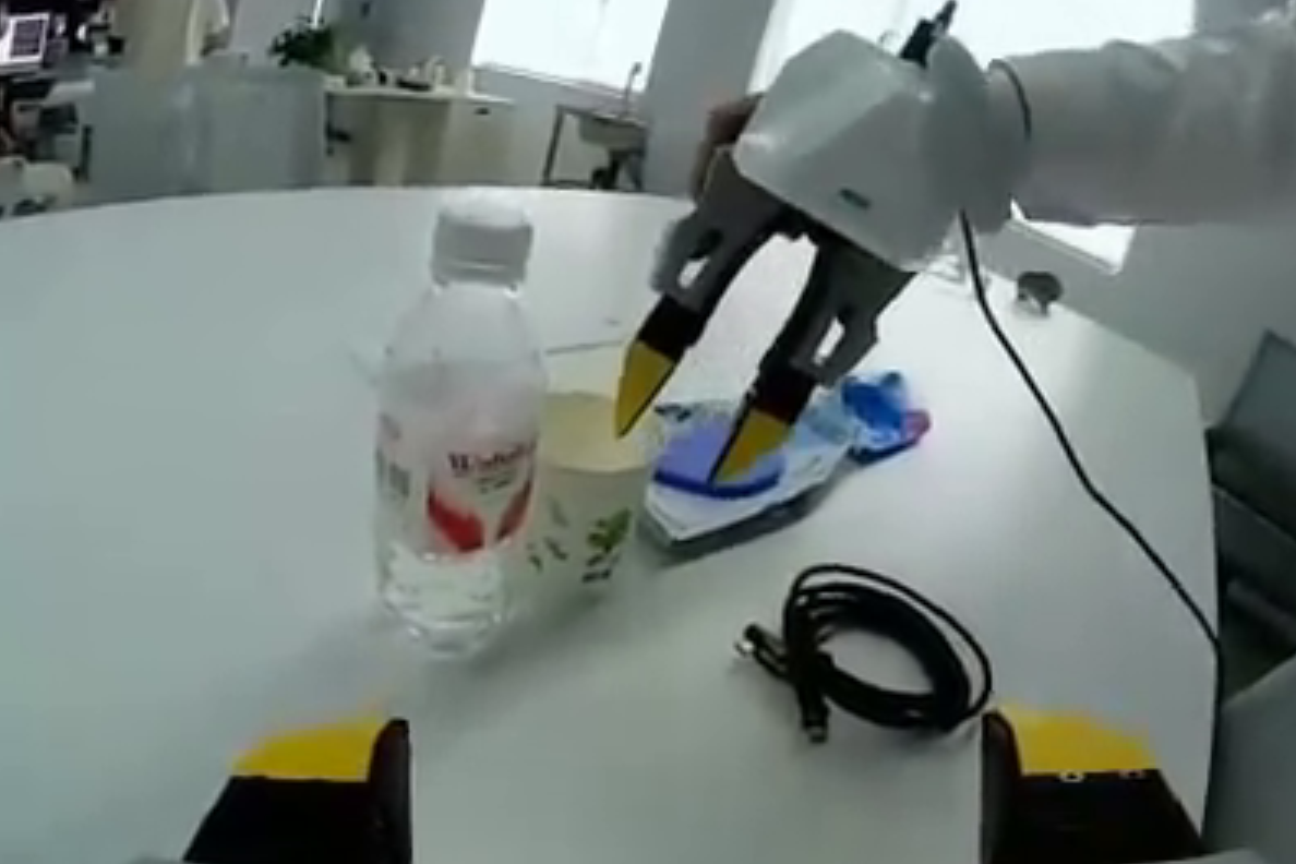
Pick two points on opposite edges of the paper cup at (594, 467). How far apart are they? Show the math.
Real size ≈ 9.6 cm
Endpoints: (573, 597), (606, 397)
Apparent size = √((606 - 573)² + (597 - 397)²) = 203 px
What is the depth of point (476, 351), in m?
0.209
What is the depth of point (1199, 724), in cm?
31.9
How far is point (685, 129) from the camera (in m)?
3.117
